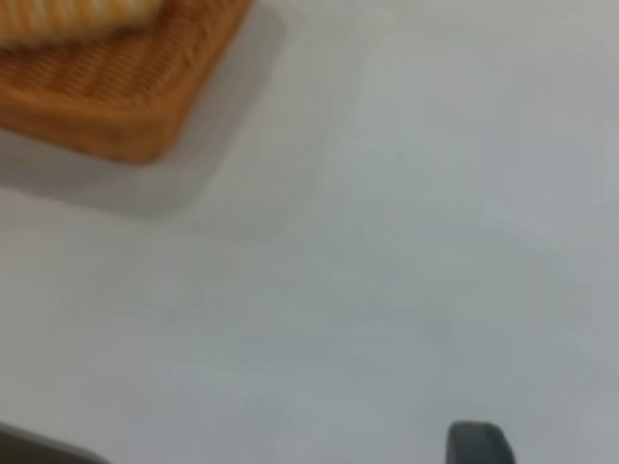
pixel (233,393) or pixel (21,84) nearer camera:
Pixel (233,393).
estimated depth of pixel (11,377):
45 centimeters.
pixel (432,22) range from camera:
61 centimeters.
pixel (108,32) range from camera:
56 centimeters.
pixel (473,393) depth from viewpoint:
46 centimeters.
